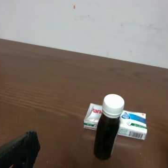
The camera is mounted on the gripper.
Prompt: Width of the white cap near (x=113, y=104) greater than 0.6 inches?
1: Yes 2: No
Response: 1

Prompt: How do the flat white box near (x=131, y=125) and the white cap near (x=113, y=104) compare, which is closer to the camera?
1: the white cap 2: the flat white box
Response: 1

